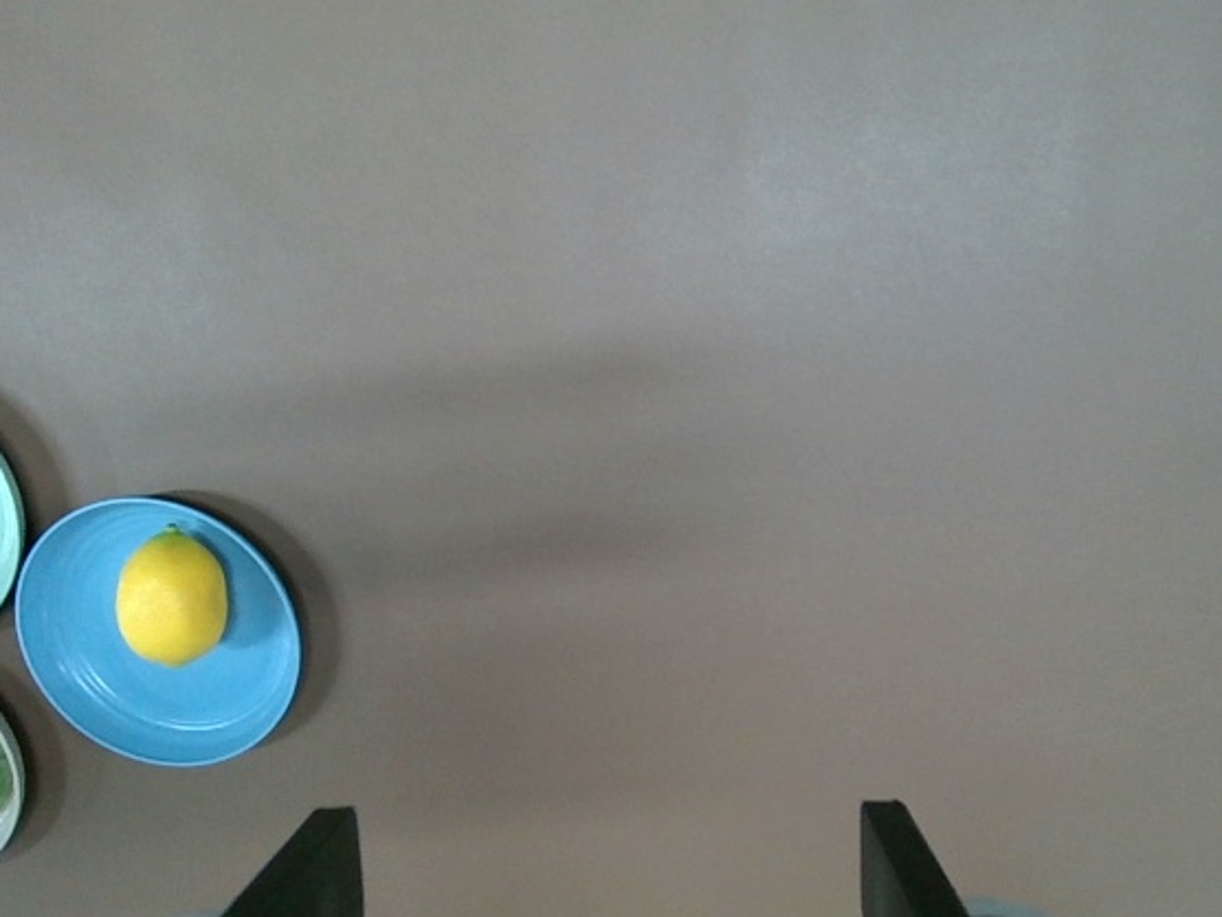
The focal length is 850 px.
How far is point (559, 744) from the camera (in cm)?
61.6
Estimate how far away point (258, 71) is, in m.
0.512
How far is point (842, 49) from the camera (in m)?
0.493
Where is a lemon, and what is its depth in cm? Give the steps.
Pixel: (172, 594)
Opposite edges: (129, 558), (215, 644)
Span in pixels = √((215 - 129)² + (644 - 558)²) = 122 px
Real span ≈ 7.5 cm
Depth = focal length × real span / span in pixels = 850 × 7.5 / 122 = 52.3 cm
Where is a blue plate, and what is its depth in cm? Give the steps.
Pixel: (203, 711)
Opposite edges: (24, 565), (291, 699)
Span in pixels = √((291 - 24)² + (699 - 565)²) = 299 px
Real span ≈ 19.8 cm
Depth = focal length × real span / span in pixels = 850 × 19.8 / 299 = 56.3 cm
